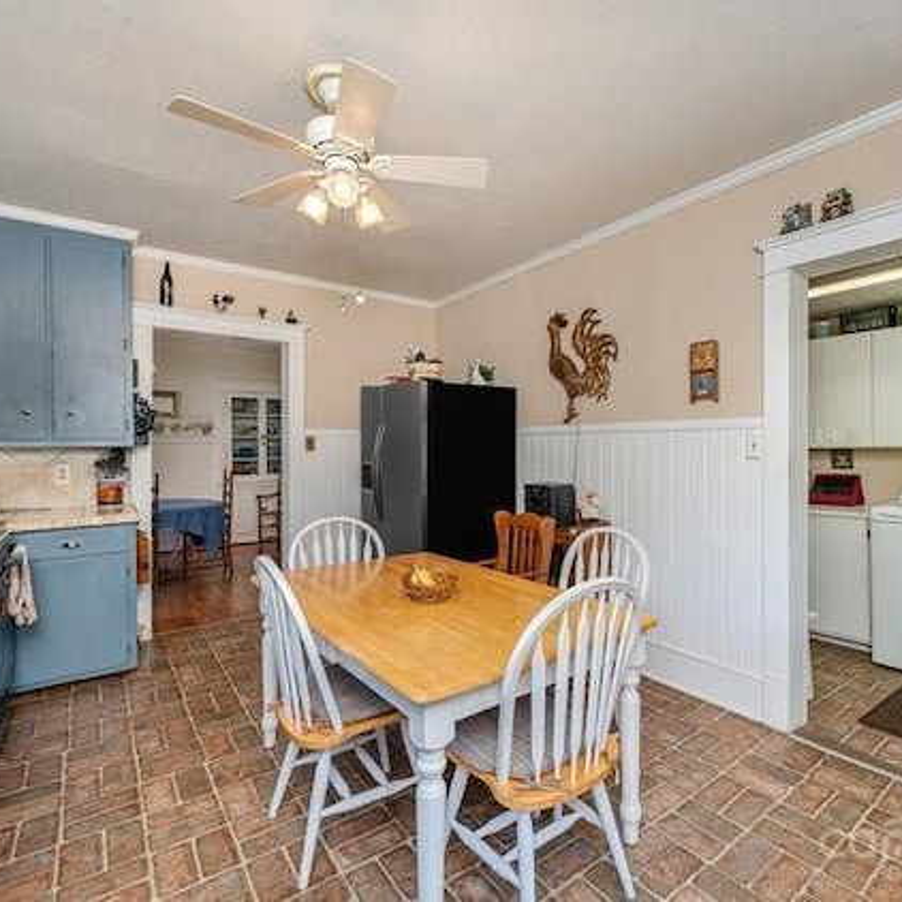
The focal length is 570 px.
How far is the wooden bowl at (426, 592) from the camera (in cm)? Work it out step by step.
Endpoints: (402, 587), (456, 587)
Physical size ≈ 18.5 cm
Size in pixels = 456 - 402 = 54 px
Distance = focal length · physical size / size in pixels = 570 · 18.5 / 54 = 195.3 cm
